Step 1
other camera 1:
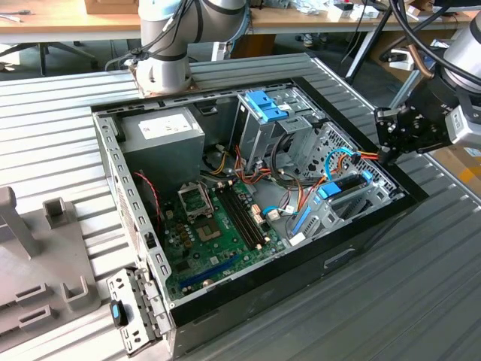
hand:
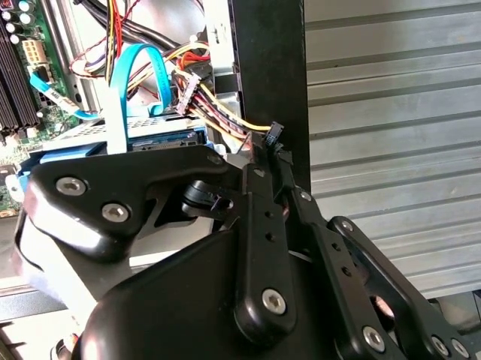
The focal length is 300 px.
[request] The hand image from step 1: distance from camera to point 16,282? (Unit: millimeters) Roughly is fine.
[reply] 189
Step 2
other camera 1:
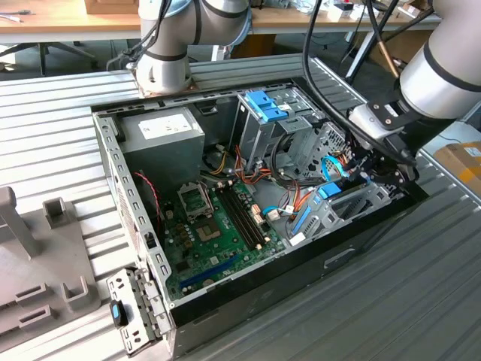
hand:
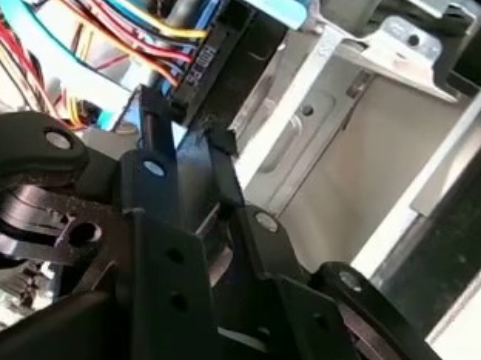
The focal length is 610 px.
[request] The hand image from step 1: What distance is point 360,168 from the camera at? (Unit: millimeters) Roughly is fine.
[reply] 380
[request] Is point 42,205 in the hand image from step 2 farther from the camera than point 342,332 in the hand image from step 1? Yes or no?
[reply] yes
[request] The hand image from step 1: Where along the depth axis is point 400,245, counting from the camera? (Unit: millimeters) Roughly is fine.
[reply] 433
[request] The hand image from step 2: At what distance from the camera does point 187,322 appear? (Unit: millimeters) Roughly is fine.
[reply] 81
